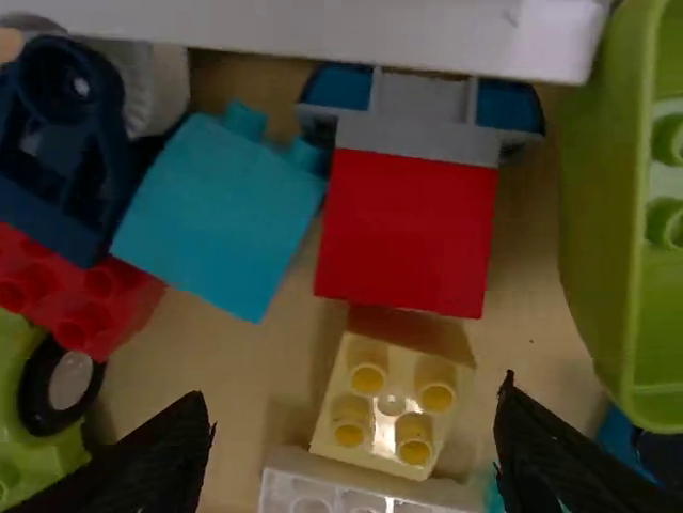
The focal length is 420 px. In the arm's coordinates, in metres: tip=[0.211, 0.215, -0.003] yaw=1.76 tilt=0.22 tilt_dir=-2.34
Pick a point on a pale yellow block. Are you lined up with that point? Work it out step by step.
Pale yellow block: at (394, 397)
Going straight down, the gripper lands at: (355, 397)
Gap right in the image ≈ 0.009 m
Gap up in the image ≈ -0.002 m
Image right, in the arm's axes = (cos(yaw), sin(yaw)) = (cos(1.76), sin(1.76)) = (-0.188, 0.982)
Image up, in the arm's axes = (-sin(yaw), cos(yaw)) = (-0.982, -0.188)
Move = gap right · image right + gap up · image up = 0.009 · (-0.188, 0.982) + (-0.002) · (-0.982, -0.188) = (0.000, 0.009) m
New position = tip + move = (0.211, 0.215) + (0.000, 0.009) = (0.211, 0.224) m
Length of the move = √(0.000² + 0.009²) = 0.009 m
Lined up (within 0.02 m)? 0.009 < 0.02, so yes
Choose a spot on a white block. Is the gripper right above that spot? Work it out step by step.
White block: at (352, 495)
Going straight down, the gripper lands at: (355, 397)
Gap right in the image ≈ -0.003 m
Gap up in the image ≈ -0.043 m
Image right, in the arm's axes = (cos(yaw), sin(yaw)) = (cos(1.76), sin(1.76)) = (-0.188, 0.982)
Image up, in the arm's axes = (-sin(yaw), cos(yaw)) = (-0.982, -0.188)
Move = gap right · image right + gap up · image up = -0.003 · (-0.188, 0.982) + (-0.043) · (-0.982, -0.188) = (0.043, 0.005) m
New position = tip + move = (0.211, 0.215) + (0.043, 0.005) = (0.254, 0.220) m
Length of the move = √(0.043² + 0.005²) = 0.043 m
Lined up (within 0.02 m)? 0.043 ≥ 0.02, so no
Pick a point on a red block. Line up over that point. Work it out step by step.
Red block: at (406, 229)
Going straight down, the gripper lands at: (355, 397)
Gap right in the image ≈ 0.010 m
Gap up in the image ≈ 0.043 m
Image right, in the arm's axes = (cos(yaw), sin(yaw)) = (cos(1.76), sin(1.76)) = (-0.188, 0.982)
Image up, in the arm's axes = (-sin(yaw), cos(yaw)) = (-0.982, -0.188)
Move = gap right · image right + gap up · image up = 0.010 · (-0.188, 0.982) + 0.043 · (-0.982, -0.188) = (-0.044, 0.002) m
New position = tip + move = (0.211, 0.215) + (-0.044, 0.002) = (0.167, 0.217) m
Length of the move = √((-0.044)² + 0.002²) = 0.044 m
Lined up before moving (within 0.02 m)? 0.044 ≥ 0.02, so no
